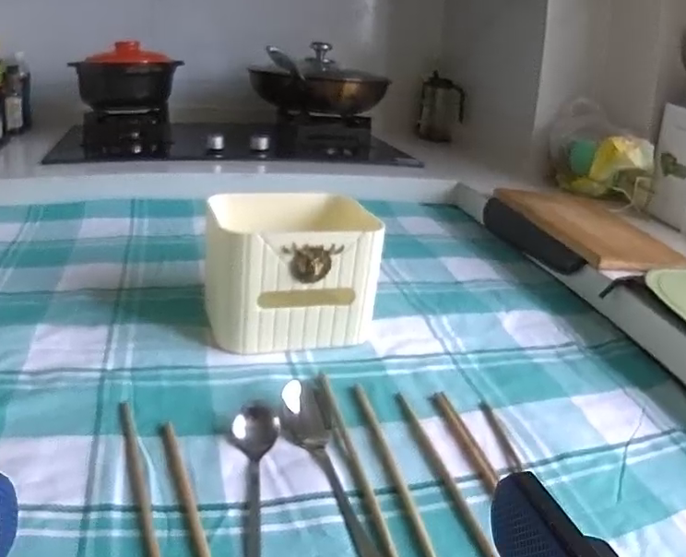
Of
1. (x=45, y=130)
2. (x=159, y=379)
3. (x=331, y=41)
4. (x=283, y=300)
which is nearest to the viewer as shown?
(x=159, y=379)

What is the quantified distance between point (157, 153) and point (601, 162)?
2.872 feet

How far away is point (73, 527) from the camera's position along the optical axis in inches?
12.40

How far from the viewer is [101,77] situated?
1028 mm

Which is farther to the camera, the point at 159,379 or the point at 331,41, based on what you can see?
the point at 331,41

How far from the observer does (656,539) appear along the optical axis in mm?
363

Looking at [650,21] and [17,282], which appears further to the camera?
[650,21]

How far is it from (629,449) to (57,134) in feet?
4.155

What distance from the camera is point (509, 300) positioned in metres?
0.735

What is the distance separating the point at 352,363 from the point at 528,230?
1.472 ft

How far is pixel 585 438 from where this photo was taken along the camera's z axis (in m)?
0.480

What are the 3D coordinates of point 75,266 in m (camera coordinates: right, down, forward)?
(-0.344, -0.019, 0.681)

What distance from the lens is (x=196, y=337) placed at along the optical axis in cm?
56.0

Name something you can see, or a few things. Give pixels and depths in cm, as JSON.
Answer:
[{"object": "red-lidded pot", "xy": [124, 73], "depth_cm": 103.0}, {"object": "cream utensil box", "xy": [293, 271], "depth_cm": 52.0}]

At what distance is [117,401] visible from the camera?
443 millimetres

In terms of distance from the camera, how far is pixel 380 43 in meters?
1.499

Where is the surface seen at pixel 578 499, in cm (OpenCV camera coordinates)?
(19.5, 17.0, 40.6)

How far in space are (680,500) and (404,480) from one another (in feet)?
0.835
